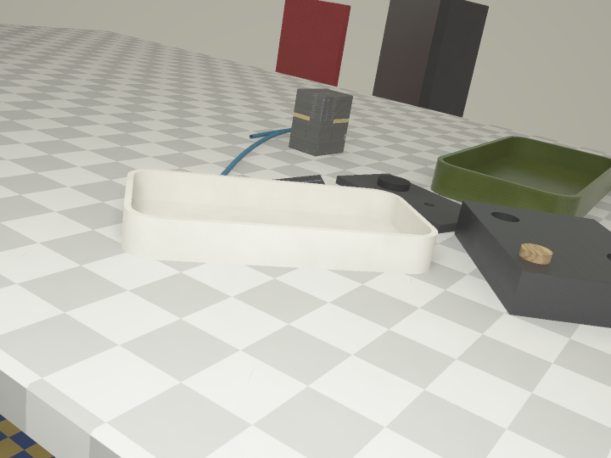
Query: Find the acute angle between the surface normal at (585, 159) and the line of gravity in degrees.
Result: around 90 deg
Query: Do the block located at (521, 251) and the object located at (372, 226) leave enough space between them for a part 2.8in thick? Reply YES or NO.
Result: NO
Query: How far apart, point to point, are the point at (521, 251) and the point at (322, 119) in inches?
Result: around 15.6in
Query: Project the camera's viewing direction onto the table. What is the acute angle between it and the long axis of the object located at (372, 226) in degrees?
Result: around 74 deg
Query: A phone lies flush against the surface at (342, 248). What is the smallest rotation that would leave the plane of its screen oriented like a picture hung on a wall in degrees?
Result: around 0 deg
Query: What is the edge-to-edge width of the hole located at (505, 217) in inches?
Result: around 1.0in
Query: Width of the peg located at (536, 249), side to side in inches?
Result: around 0.9in
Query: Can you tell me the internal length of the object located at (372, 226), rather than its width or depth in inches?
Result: around 9.2in
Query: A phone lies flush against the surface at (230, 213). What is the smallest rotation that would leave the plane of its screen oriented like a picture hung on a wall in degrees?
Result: around 90 deg
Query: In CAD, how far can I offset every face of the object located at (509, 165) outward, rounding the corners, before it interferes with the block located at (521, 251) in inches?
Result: around 2.5in
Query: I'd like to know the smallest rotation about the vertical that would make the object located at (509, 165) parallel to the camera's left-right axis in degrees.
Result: around 57 deg
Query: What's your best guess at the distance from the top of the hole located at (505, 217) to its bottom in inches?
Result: around 0.2in
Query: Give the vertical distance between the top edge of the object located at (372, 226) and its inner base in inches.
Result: around 1.0in
